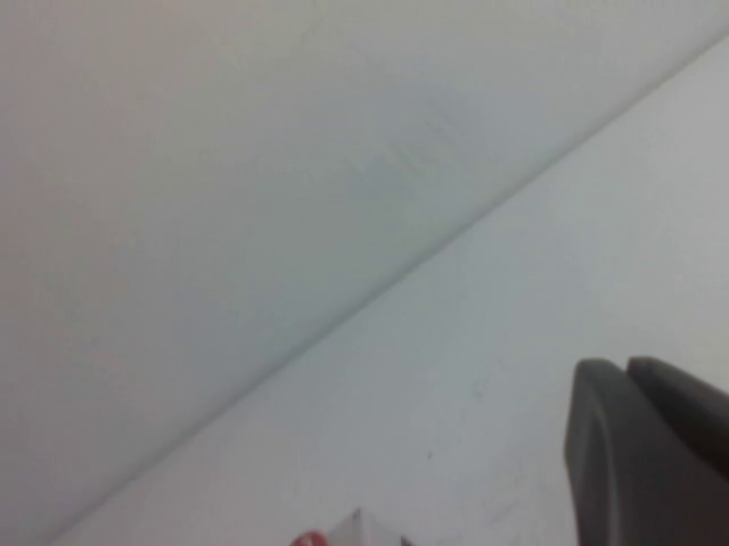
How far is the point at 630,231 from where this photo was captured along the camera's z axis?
51.8 cm

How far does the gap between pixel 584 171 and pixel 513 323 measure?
0.191 m

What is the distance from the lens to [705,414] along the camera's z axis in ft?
0.295

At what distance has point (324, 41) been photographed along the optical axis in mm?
593

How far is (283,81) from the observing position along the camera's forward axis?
1.982ft

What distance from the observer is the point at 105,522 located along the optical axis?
82.4 centimetres

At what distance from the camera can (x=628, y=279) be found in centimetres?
47.7

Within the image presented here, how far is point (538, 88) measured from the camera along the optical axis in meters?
0.645

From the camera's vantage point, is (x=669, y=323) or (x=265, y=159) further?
(x=265, y=159)

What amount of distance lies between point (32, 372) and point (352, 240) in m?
0.354

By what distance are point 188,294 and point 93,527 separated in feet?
1.115

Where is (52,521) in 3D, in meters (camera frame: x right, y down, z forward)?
(-0.352, 0.282, 0.810)

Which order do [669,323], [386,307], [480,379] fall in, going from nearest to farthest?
[669,323], [480,379], [386,307]

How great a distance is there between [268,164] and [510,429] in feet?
1.092

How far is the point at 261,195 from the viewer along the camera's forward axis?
25.68 inches

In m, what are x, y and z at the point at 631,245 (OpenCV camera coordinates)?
(0.201, -0.026, 0.503)

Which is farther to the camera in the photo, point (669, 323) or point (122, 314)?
point (122, 314)

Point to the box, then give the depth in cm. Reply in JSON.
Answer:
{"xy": [362, 530], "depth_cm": 38.1}
